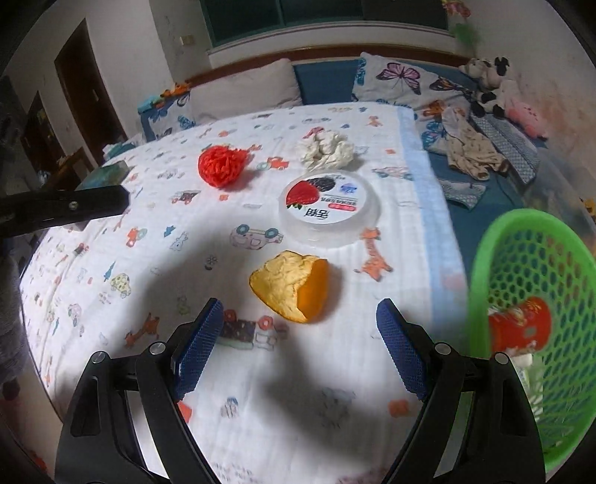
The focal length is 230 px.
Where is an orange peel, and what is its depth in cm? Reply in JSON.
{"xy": [292, 289], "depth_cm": 13.9}
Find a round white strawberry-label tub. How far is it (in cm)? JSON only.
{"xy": [330, 210], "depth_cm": 19.2}
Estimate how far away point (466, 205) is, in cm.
55.3
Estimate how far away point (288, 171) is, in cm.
27.6
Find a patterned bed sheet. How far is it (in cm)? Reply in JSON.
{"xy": [112, 261], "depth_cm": 23.2}
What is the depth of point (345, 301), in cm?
15.5
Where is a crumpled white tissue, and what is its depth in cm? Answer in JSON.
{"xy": [328, 149], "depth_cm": 23.4}
